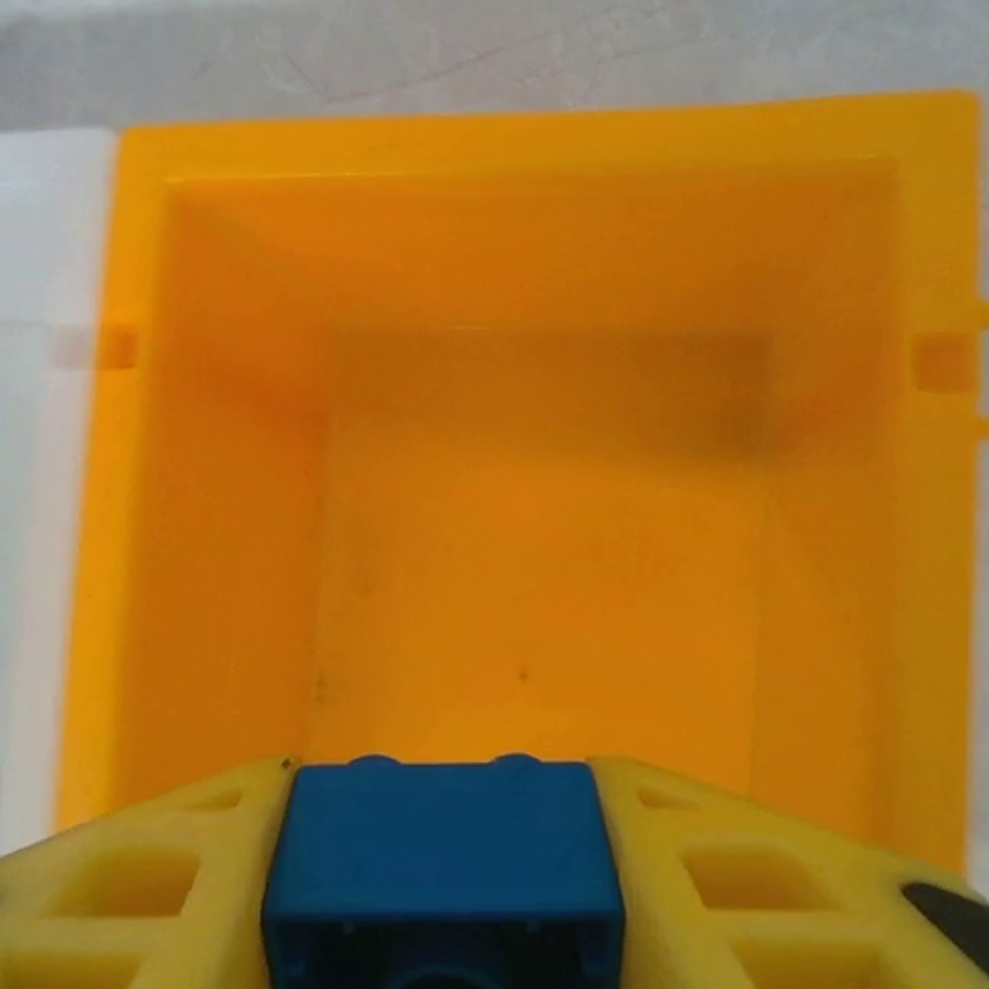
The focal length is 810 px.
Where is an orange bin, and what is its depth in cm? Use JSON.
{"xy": [551, 433], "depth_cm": 18.2}
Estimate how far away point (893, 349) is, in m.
0.104
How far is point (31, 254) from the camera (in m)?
0.159
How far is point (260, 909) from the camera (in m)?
0.062
